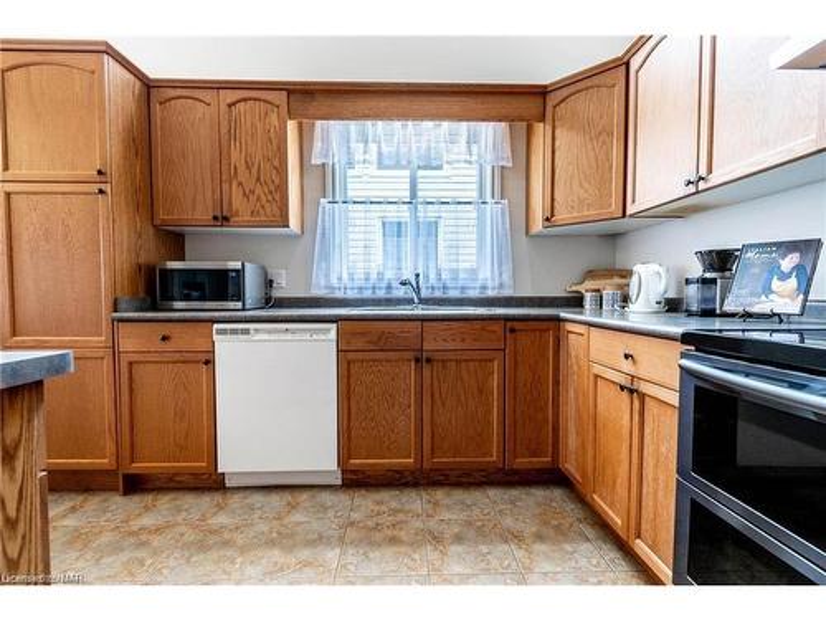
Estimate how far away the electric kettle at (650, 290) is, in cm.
187.3
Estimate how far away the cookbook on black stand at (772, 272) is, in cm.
140.1
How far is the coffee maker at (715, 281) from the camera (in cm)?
168.8
